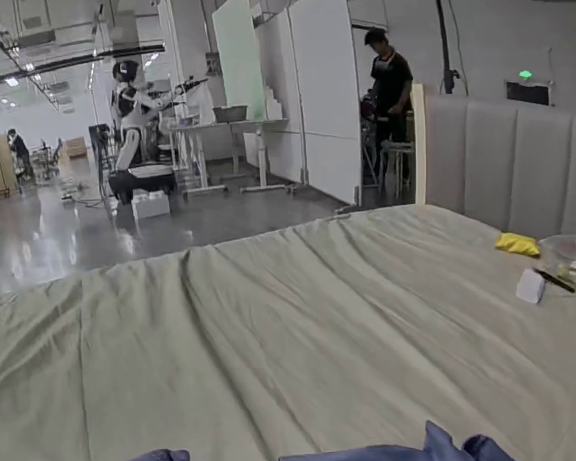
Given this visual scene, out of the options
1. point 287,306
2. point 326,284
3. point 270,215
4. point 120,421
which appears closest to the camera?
point 120,421

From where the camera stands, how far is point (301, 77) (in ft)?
11.121

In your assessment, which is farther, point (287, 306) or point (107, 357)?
point (287, 306)

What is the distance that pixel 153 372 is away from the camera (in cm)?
42.5

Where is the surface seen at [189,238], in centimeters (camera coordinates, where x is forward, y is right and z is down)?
(266.6, -69.7, 5.0)

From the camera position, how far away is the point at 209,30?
5.451 m

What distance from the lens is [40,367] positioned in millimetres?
419

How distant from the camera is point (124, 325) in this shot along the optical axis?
1.749 feet

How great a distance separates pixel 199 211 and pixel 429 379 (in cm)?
311.2

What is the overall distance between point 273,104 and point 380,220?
295.3cm

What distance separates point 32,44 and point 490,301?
7958mm

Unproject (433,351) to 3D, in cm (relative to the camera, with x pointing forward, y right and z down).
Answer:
(49.0, 20.6, 14.9)

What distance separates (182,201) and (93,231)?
96.4cm

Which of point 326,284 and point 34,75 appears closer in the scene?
point 326,284

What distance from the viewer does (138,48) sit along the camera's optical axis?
6.336 m

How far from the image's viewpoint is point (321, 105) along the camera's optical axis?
3191 millimetres

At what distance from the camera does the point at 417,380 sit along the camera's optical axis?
431 millimetres

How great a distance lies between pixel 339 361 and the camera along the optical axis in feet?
1.520

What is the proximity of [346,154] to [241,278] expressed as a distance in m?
2.477

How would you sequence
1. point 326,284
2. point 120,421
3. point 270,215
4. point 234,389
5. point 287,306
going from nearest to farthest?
point 120,421
point 234,389
point 287,306
point 326,284
point 270,215

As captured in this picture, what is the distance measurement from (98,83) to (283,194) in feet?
14.877

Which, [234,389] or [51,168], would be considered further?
[51,168]

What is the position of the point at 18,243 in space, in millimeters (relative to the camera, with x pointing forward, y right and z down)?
(3009, -2556, 12)
